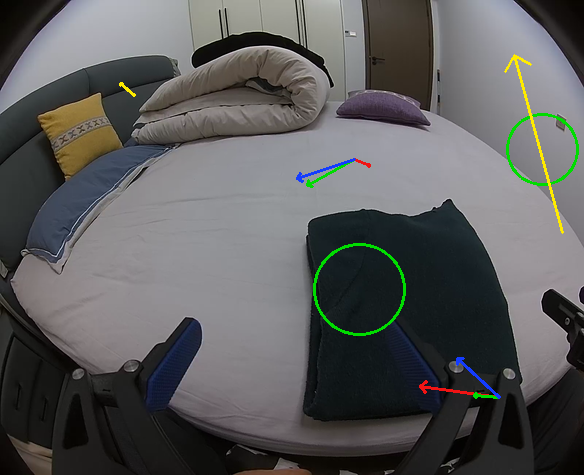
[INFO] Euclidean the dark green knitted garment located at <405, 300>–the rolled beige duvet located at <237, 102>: 84.9 cm.
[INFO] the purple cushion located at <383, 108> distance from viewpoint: 75.7 cm.
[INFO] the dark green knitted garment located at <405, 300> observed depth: 19.9 cm.
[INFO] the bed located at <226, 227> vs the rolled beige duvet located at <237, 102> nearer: The bed.
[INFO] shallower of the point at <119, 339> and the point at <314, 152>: The point at <119, 339>.
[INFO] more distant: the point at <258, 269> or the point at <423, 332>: The point at <258, 269>.
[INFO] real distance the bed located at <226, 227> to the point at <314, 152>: 34.3 cm.
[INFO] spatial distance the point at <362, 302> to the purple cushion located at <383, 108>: 92.3 cm.
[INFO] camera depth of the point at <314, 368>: 18.4 cm.
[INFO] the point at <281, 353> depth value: 20.8 cm.
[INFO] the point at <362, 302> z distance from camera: 20.5 cm.
